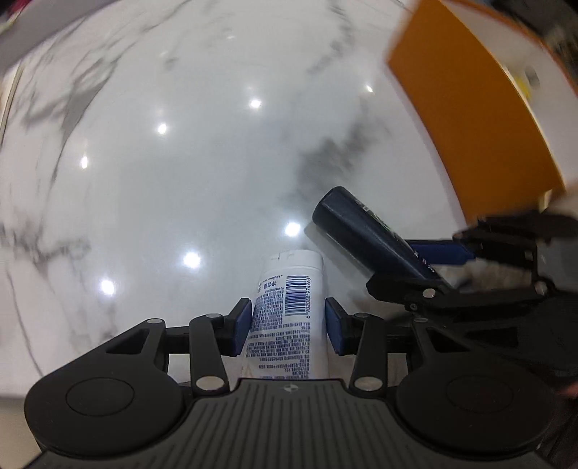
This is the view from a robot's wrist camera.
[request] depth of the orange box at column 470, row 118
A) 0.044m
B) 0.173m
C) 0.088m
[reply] B
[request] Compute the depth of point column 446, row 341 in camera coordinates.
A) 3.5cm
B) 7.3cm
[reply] B
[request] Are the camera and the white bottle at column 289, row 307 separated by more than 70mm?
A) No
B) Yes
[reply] B
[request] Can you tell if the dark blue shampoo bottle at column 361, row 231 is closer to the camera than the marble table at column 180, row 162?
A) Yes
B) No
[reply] A
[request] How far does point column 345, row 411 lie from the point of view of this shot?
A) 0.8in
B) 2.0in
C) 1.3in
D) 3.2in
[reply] B
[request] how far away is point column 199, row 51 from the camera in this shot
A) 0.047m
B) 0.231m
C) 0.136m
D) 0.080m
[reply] B
